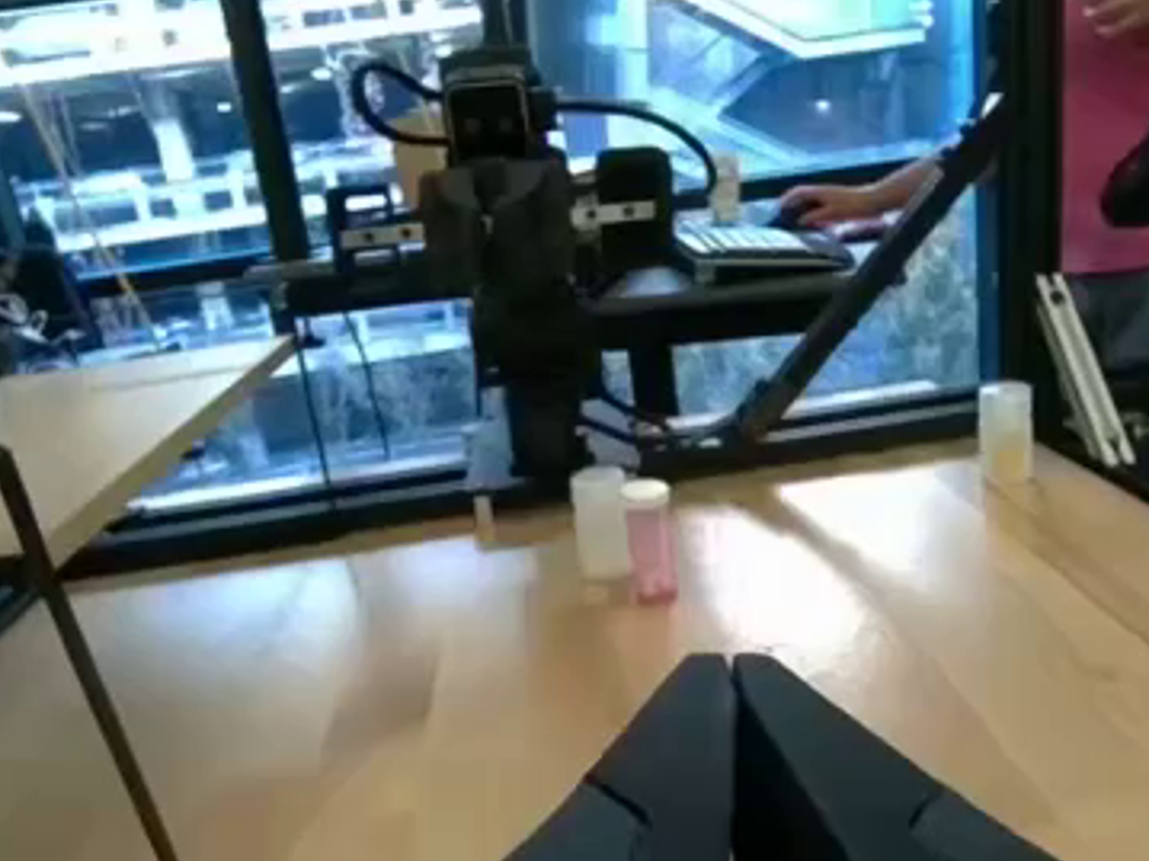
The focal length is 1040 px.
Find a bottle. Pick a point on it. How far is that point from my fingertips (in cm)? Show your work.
Where the fingertips would meet: pixel (731, 706), depth ~ 11.0 cm
Bottle: pixel (651, 536), depth ~ 56.6 cm
Forward = object depth - fingertip depth = 56.6 - 11.0 = 45.6 cm
Right of the fingertips ~ -0.2 cm
Down from the fingertips ~ -1.3 cm
Total distance = sqrt(forward**2 + right**2 + down**2) = sqrt(45.6**2 + (-0.2)**2 + (-1.3)**2) = 45.6 cm
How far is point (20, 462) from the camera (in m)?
0.432
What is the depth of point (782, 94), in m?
1.981
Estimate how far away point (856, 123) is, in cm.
200.4
